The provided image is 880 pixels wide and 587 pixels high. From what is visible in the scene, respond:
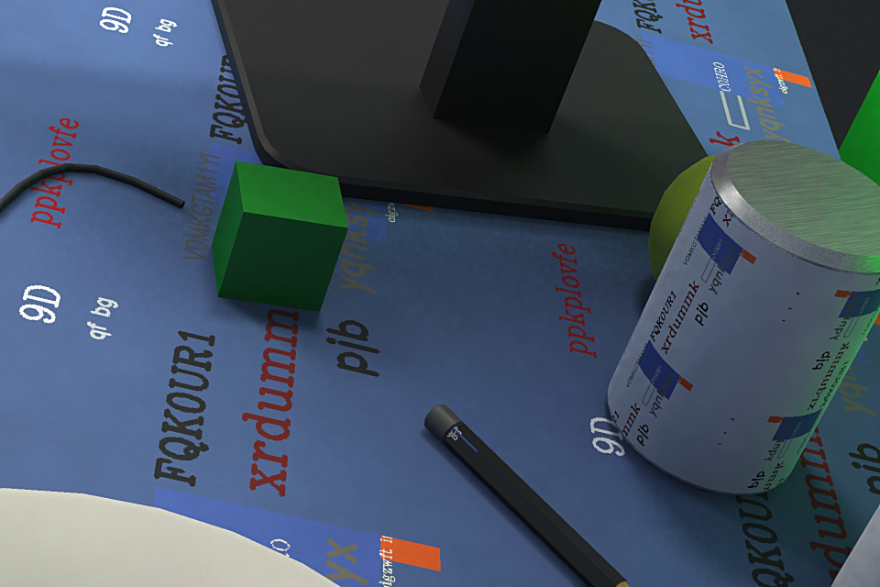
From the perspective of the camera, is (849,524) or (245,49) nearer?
(849,524)

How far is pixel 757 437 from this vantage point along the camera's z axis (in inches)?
25.91

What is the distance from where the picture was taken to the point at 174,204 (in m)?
0.72

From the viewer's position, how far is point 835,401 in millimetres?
750

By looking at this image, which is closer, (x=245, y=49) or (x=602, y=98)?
(x=245, y=49)

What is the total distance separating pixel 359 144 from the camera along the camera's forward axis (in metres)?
0.78

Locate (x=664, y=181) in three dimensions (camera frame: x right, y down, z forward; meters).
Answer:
(0.098, -0.049, 0.829)

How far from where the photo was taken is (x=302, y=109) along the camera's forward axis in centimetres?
78.4

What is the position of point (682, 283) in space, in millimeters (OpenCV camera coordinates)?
(83, -3, 649)

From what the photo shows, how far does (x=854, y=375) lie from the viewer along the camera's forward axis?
770mm

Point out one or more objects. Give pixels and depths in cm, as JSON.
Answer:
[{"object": "can", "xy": [752, 318], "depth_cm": 63.2}]

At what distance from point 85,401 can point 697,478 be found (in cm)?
21.6

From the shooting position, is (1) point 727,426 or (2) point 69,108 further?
(2) point 69,108

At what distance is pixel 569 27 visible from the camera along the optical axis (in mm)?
798

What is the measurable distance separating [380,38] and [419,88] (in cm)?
4.1

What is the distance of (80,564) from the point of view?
0.54 metres

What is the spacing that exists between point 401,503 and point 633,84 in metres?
0.34

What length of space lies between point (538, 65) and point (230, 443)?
261mm
